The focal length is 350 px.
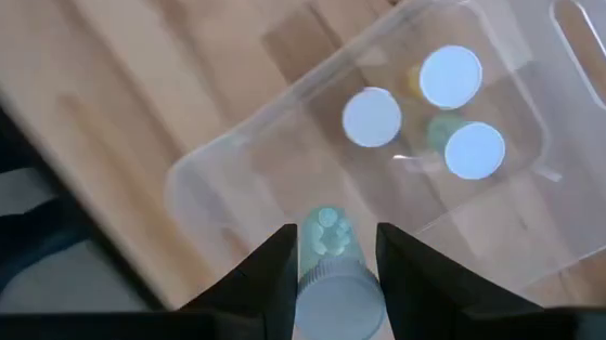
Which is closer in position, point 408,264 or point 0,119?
point 408,264

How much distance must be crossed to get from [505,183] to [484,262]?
60 millimetres

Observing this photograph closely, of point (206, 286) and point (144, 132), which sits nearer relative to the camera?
point (144, 132)

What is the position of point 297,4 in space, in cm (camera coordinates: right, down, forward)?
(-0.3, -10.1, 21.6)

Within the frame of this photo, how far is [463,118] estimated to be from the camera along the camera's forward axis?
8.69 inches

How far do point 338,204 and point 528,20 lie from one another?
6.30 inches

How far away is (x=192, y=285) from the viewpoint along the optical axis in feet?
0.924

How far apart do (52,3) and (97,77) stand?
5.3cm

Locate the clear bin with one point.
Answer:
(279, 123)

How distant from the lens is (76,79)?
247 millimetres

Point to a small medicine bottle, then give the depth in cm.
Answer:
[333,275], 9.4 cm

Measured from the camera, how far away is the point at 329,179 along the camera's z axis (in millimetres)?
244

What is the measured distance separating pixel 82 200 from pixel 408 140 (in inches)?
9.78

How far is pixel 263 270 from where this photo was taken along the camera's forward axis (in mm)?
73

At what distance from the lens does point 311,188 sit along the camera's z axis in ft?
0.812

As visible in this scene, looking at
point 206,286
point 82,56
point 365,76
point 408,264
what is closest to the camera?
point 408,264

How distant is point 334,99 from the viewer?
0.749 feet

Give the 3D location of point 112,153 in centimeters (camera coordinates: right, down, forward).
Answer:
(-14.1, -1.2, 25.9)

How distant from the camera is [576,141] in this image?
21.5 cm
